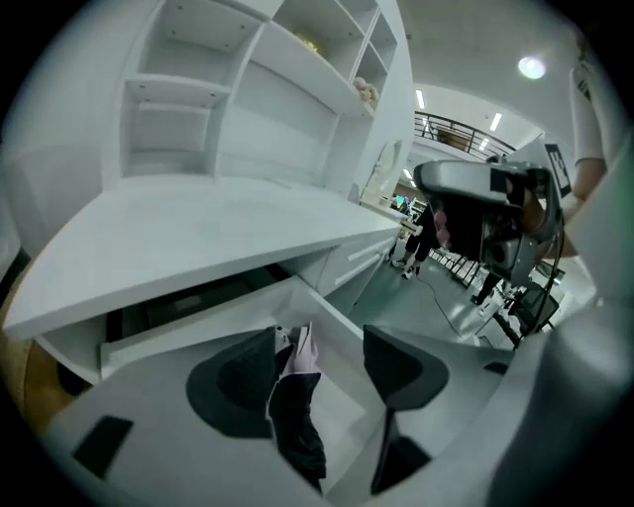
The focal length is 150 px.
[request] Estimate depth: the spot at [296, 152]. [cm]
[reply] roughly 71.4 cm
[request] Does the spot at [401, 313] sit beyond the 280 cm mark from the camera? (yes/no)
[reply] no
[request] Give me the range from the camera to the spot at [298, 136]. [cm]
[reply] roughly 66.1 cm
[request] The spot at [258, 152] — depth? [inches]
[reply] roughly 22.8 in
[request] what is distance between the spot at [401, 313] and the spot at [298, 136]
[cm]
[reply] roughly 160.7 cm
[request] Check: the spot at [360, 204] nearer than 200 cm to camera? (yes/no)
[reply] yes
